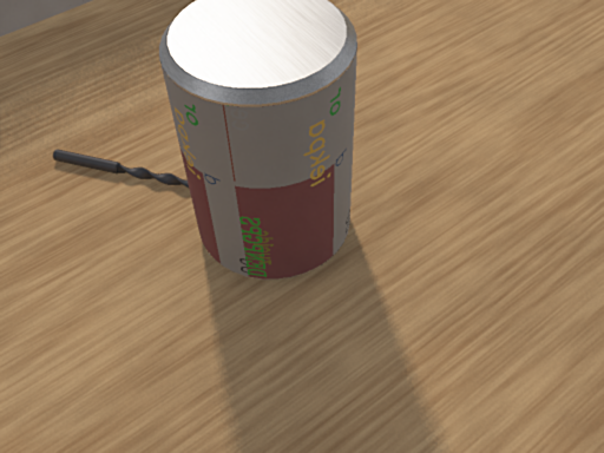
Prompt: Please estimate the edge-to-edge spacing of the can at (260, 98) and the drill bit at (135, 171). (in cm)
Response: roughly 0.8 centimeters

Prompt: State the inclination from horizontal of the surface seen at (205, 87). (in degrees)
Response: roughly 44°

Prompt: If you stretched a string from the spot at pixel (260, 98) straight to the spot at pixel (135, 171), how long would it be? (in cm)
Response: roughly 14.6 centimeters

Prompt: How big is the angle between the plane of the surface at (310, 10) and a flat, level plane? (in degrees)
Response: roughly 0°

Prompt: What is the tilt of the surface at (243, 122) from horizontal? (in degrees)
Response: roughly 90°

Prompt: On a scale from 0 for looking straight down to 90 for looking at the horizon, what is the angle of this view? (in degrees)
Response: roughly 40°

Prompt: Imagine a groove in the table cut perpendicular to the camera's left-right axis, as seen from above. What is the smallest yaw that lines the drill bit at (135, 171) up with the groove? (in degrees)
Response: roughly 71°

